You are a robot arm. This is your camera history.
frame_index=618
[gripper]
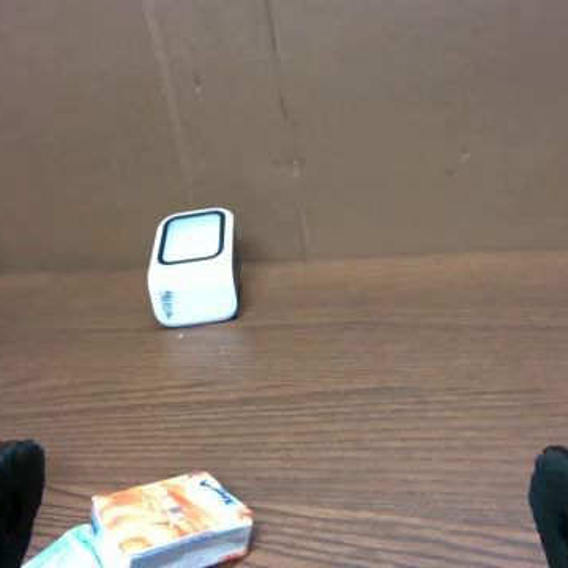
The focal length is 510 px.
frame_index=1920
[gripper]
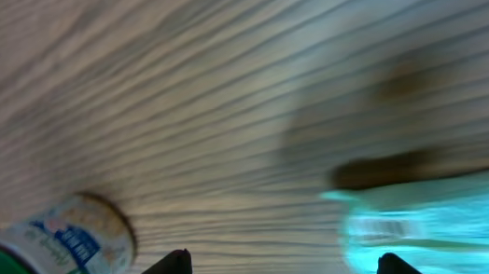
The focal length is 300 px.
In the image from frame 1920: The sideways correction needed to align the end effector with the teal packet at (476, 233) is 93 mm to the right.
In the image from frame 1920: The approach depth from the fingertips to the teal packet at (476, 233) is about 47 mm.
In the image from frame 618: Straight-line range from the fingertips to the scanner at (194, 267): 437 mm.
